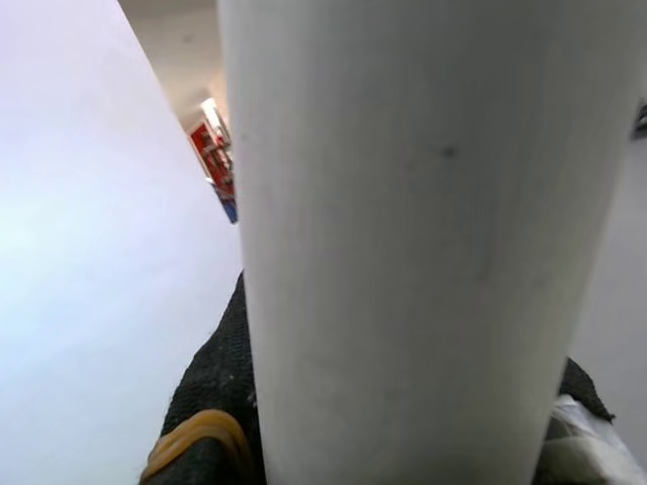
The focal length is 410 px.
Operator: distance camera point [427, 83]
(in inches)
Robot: Approx. 1.8 in.
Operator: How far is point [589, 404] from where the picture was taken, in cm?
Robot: Approx. 6.5 cm.
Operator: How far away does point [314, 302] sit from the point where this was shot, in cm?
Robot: Approx. 5.5 cm.
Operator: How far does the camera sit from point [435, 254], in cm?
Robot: Approx. 5.0 cm.
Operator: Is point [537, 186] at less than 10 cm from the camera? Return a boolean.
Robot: True
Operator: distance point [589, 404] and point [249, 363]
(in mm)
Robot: Approx. 55 mm.
